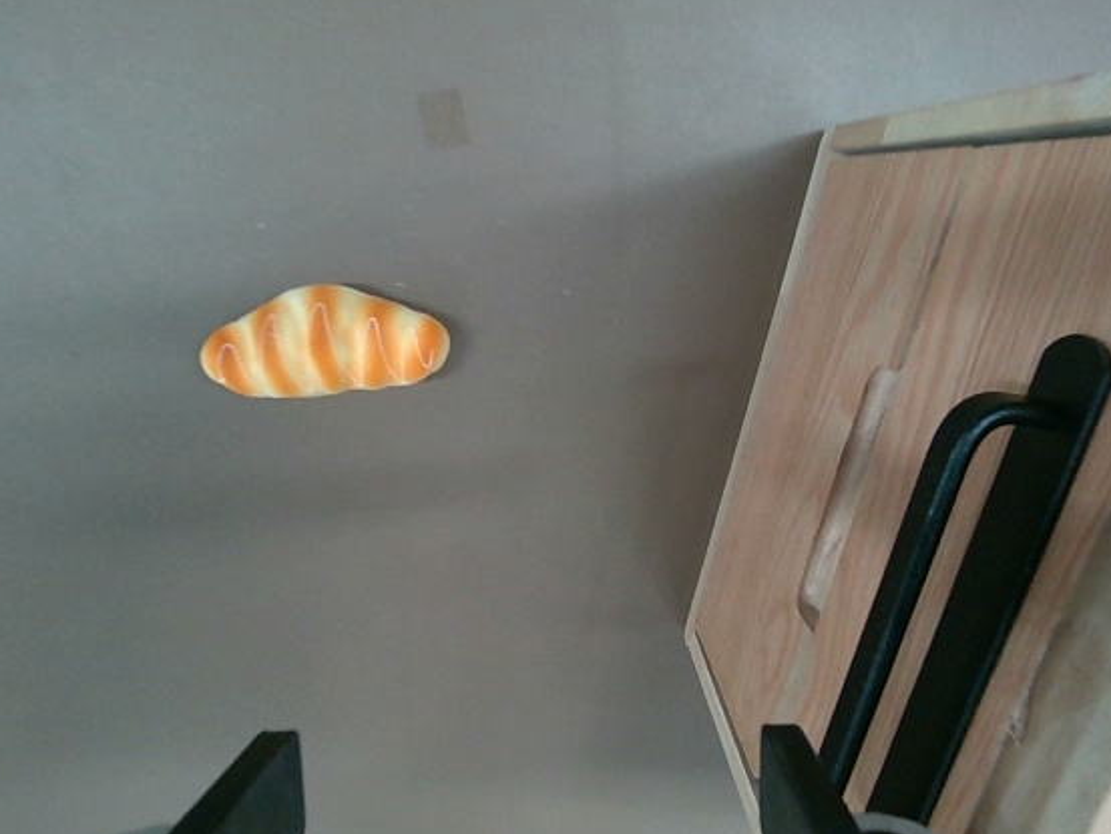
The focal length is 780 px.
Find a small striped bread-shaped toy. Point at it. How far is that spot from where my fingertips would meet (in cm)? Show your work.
Where the fingertips would meet: at (526, 703), depth ≈ 16.3 cm
Small striped bread-shaped toy: at (322, 340), depth ≈ 42.6 cm
Ahead = object depth − fingertip depth = 42.6 − 16.3 = 26.3 cm
Right of the fingertips ≈ -13.1 cm
Down from the fingertips ≈ -11.4 cm
Total distance = √(ahead² + right² + down²) = √(26.3² + (-13.1)² + (-11.4)²) = 31.5 cm
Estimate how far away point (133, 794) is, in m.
0.557
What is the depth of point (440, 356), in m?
0.448
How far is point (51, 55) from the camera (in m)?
0.406
